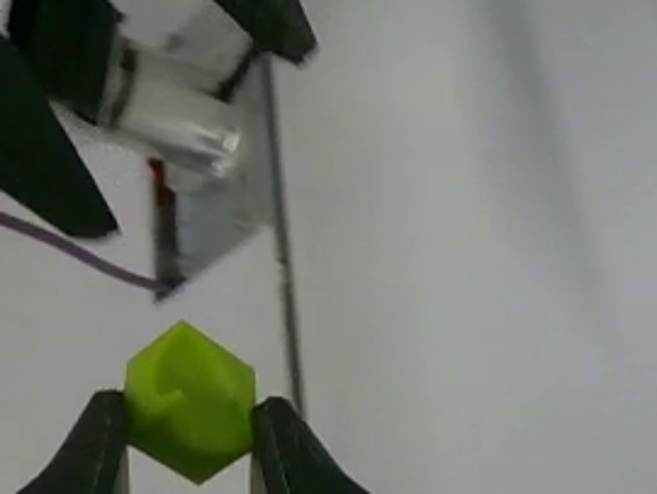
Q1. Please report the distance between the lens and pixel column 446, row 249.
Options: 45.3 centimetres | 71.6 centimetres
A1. 45.3 centimetres

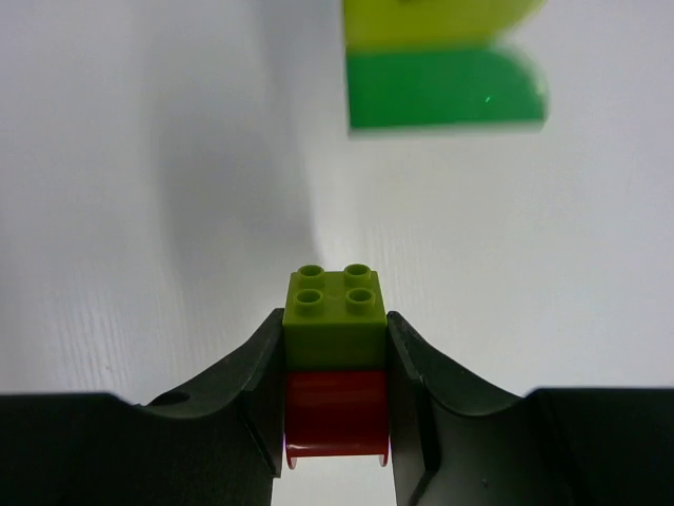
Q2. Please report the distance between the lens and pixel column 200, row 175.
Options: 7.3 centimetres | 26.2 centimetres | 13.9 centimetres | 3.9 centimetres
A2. 26.2 centimetres

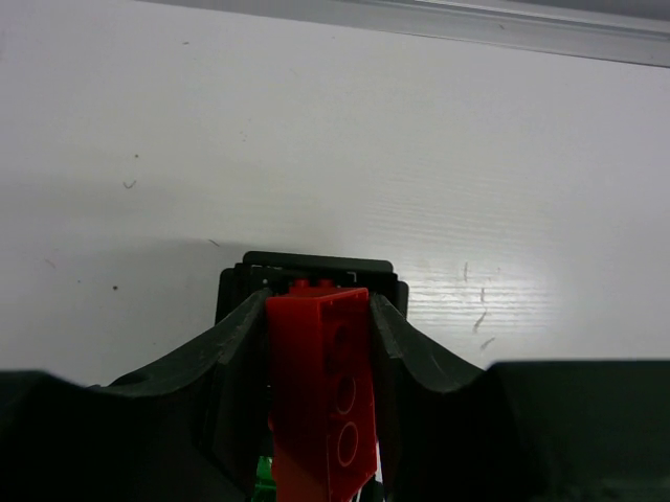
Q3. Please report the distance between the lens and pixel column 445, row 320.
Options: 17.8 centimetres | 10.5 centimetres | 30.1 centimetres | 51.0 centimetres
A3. 30.1 centimetres

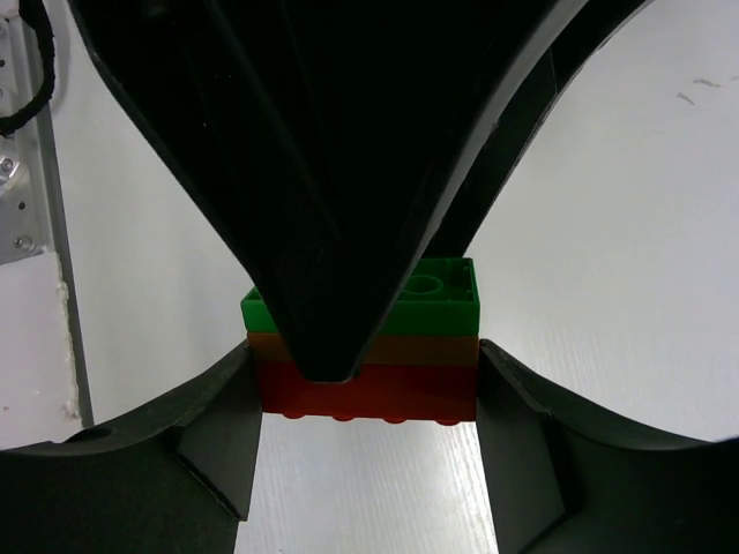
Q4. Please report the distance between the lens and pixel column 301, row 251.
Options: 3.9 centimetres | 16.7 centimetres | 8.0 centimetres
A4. 8.0 centimetres

